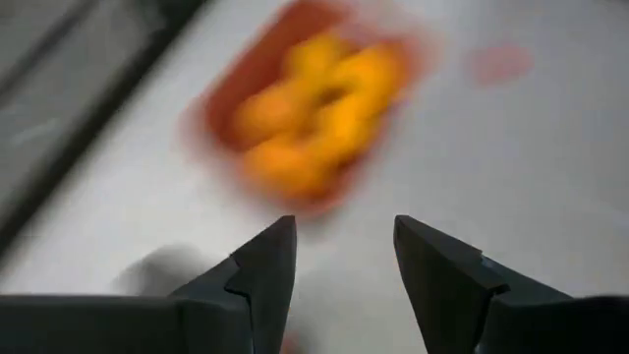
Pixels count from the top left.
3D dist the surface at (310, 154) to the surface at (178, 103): 17.6 cm
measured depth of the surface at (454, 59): 37.4 cm
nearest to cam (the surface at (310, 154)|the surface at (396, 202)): the surface at (310, 154)
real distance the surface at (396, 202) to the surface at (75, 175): 32.4 cm
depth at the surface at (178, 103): 34.8 cm
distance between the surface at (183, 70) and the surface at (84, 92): 11.4 cm
